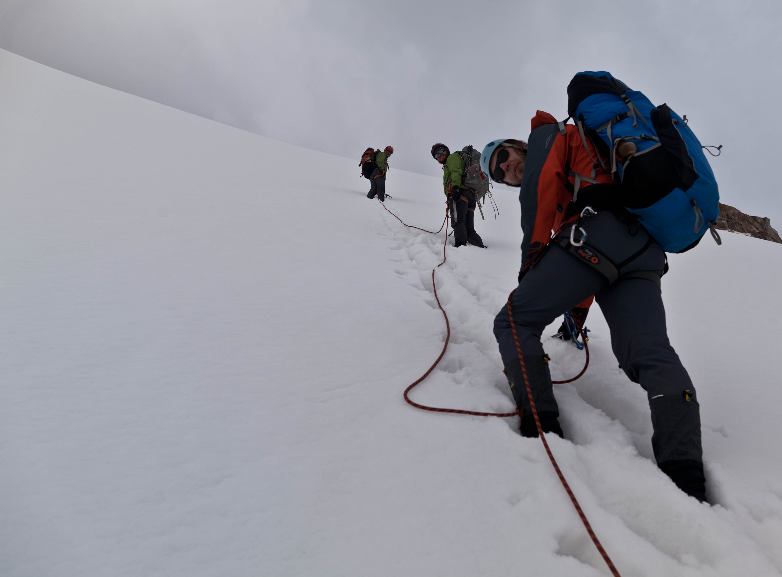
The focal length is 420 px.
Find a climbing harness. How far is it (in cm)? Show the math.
Pixel: (599, 256)
Edge pixels: (555, 234), (660, 283)
Span in the image = sqrt((660 - 555)**2 + (283 - 234)**2) = 116 px
Physical span ~ 35.2 cm
Distance = focal length * physical span / span in the image = 420 * 35.2 / 116 = 127.4 cm
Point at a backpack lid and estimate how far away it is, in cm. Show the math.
Pixel: (592, 87)
Edge pixels: (568, 95), (621, 80)
Span in the image = sqrt((621 - 568)**2 + (95 - 80)**2) = 55 px
Physical span ~ 17.8 cm
Distance = focal length * physical span / span in the image = 420 * 17.8 / 55 = 135.9 cm
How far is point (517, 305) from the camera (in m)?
1.397
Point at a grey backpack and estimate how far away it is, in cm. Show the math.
Pixel: (474, 172)
Edge pixels: (466, 146), (481, 198)
Span in the image = sqrt((481 - 466)**2 + (198 - 146)**2) = 54 px
Physical span ~ 51.0 cm
Distance = focal length * physical span / span in the image = 420 * 51.0 / 54 = 396.7 cm
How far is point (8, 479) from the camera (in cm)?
89.8
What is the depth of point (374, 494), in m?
1.013
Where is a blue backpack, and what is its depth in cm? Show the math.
Pixel: (651, 159)
Edge pixels: (583, 72), (718, 243)
Span in the image = sqrt((718 - 583)**2 + (243 - 72)**2) = 218 px
Physical span ~ 63.7 cm
Distance = focal length * physical span / span in the image = 420 * 63.7 / 218 = 122.7 cm
